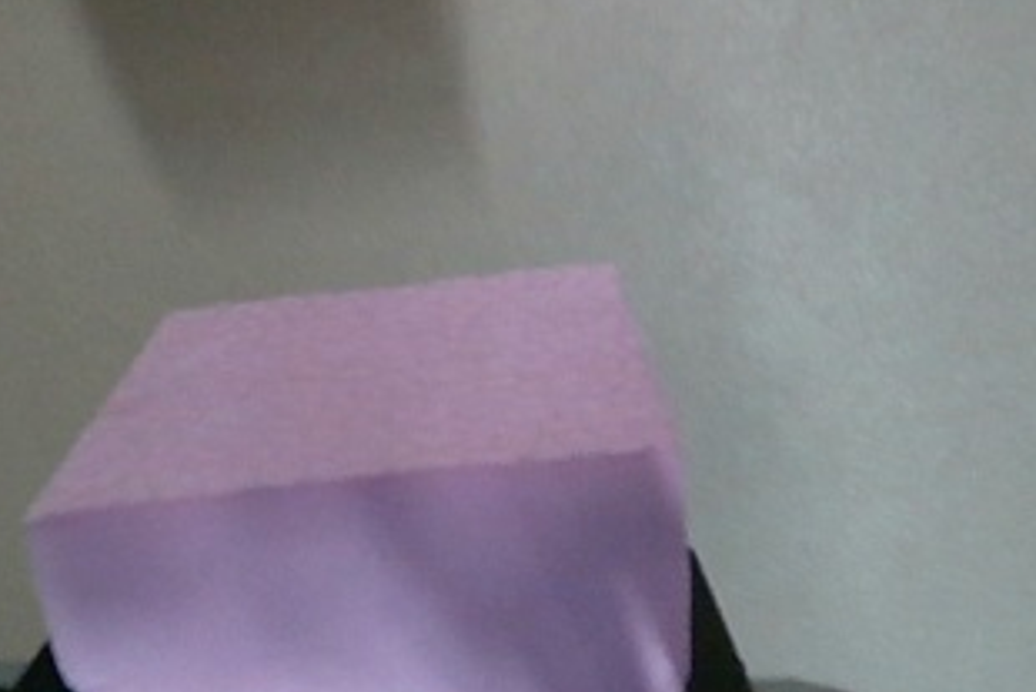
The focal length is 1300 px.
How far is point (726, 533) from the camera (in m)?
0.30
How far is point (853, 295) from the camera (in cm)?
27.8
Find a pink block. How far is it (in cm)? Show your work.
Position in the image: (359, 543)
Opposite edges: (57, 652), (686, 595)
Size in pixels = sqrt((686 - 57)**2 + (652 - 595)**2) = 632 px
True size ~ 5.7 cm
Distance from the camera = focal length * true size / size in pixels = 1300 * 5.7 / 632 = 11.7 cm
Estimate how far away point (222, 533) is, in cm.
11.4
